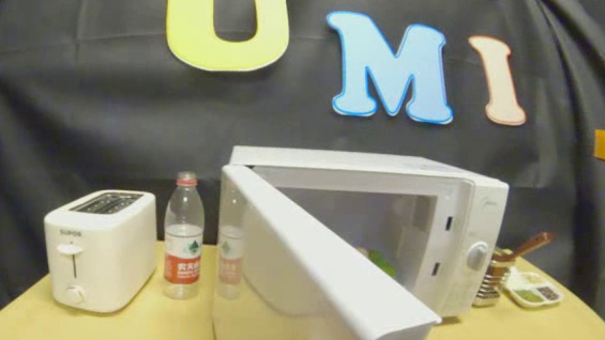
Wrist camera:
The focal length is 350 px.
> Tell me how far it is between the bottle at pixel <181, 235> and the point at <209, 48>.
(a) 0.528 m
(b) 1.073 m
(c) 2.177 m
(a) 0.528 m
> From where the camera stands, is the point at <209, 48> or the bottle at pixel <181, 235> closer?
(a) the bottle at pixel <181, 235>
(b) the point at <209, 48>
(a) the bottle at pixel <181, 235>
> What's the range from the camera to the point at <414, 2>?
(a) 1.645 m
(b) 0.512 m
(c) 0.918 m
(c) 0.918 m
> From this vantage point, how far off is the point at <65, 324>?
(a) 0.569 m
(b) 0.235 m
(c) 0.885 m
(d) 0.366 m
(d) 0.366 m
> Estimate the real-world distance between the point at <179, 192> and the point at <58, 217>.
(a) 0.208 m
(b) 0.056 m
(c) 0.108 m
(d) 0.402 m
(a) 0.208 m
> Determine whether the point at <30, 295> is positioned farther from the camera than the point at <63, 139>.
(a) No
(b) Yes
(a) No
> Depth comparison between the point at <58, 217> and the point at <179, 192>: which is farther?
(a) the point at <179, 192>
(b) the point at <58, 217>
(a) the point at <179, 192>
